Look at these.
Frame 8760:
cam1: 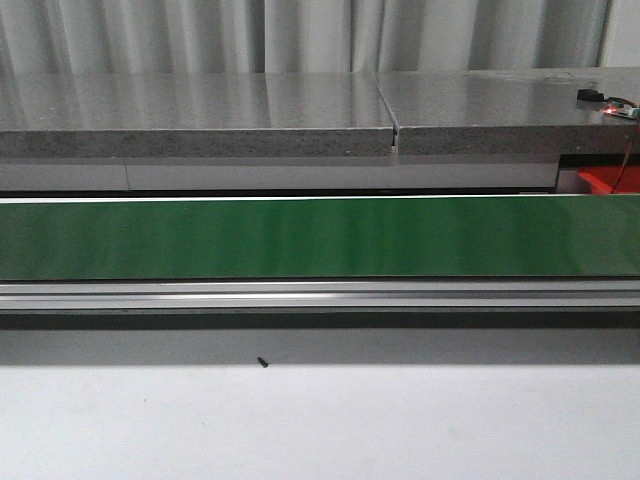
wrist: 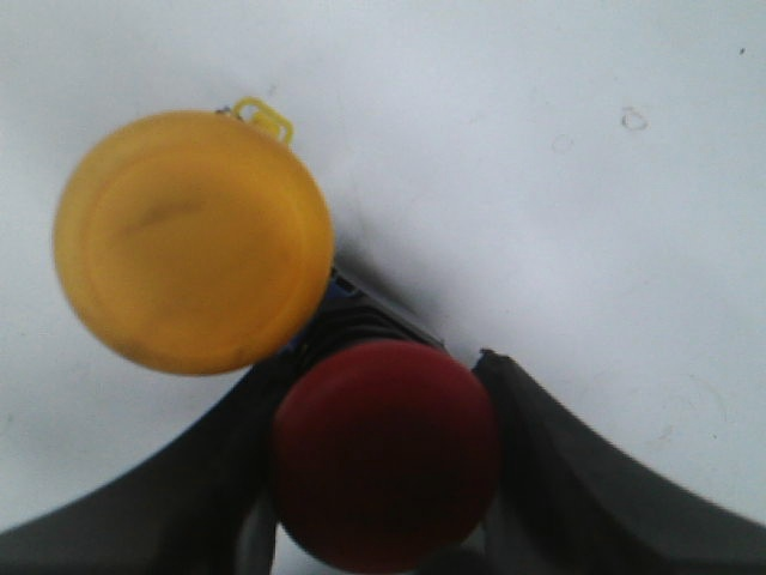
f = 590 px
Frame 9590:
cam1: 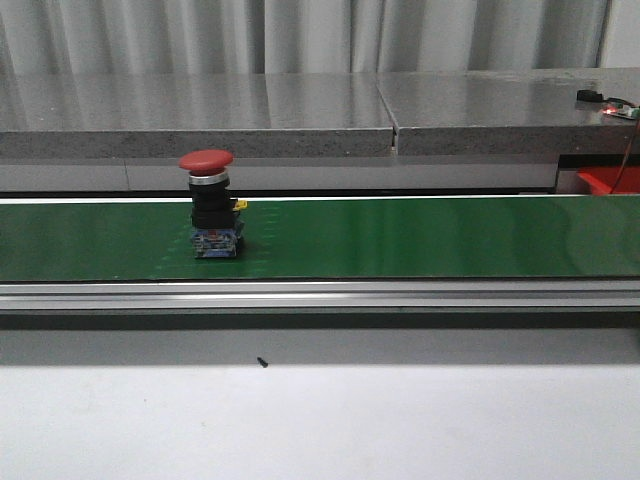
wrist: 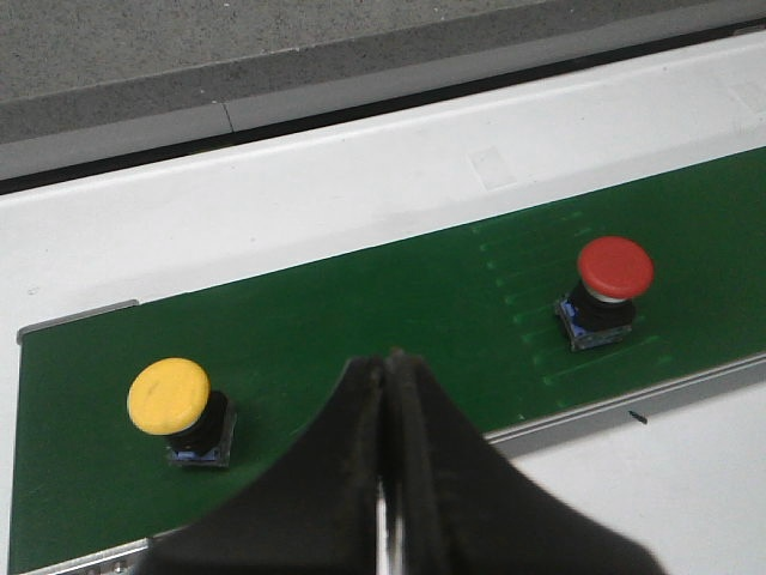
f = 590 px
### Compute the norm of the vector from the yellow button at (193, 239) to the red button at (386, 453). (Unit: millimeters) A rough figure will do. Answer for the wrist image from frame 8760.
~45mm.

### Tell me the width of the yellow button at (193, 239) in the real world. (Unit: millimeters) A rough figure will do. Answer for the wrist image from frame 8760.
~38mm.

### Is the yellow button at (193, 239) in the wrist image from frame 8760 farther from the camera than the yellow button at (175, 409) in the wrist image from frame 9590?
No.

